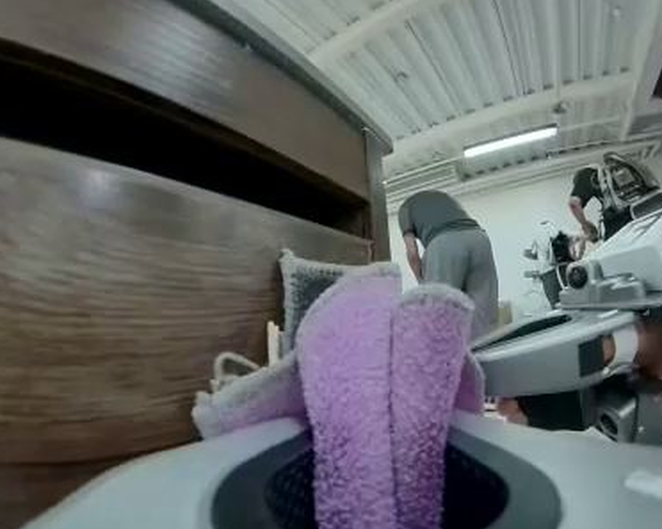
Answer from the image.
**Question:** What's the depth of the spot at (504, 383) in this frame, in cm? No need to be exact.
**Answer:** 11 cm.

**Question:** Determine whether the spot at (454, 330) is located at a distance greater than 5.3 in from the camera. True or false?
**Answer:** False.

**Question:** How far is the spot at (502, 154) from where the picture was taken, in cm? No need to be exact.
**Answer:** 348 cm.

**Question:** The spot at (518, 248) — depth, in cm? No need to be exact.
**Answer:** 361 cm.

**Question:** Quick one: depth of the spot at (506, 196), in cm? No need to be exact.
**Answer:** 375 cm.

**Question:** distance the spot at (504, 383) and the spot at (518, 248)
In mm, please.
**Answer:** 4517 mm.

